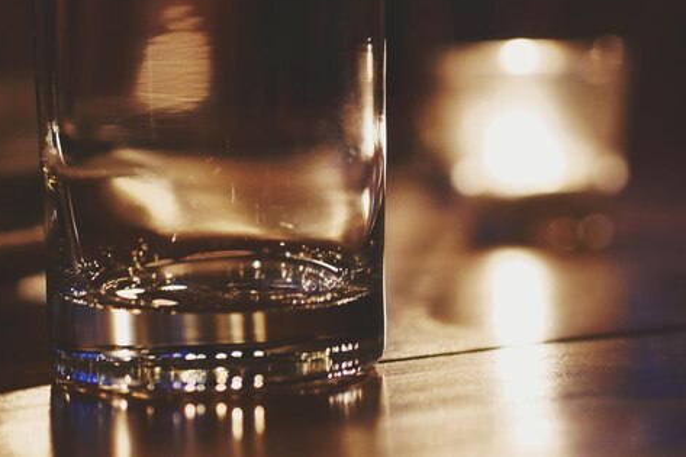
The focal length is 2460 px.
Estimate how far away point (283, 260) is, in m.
0.543
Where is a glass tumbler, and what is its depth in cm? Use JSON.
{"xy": [212, 141], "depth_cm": 53.2}
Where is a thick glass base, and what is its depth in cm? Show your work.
Pixel: (215, 366)
Edge pixels: (55, 372), (380, 354)
Apparent span = √((380 - 55)² + (372 - 354)²) = 325 px
True span ≈ 7.0 cm
Depth = focal length × true span / apparent span = 2460 × 7.0 / 325 = 53.0 cm
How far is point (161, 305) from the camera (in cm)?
52.5
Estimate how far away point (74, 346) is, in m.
0.534
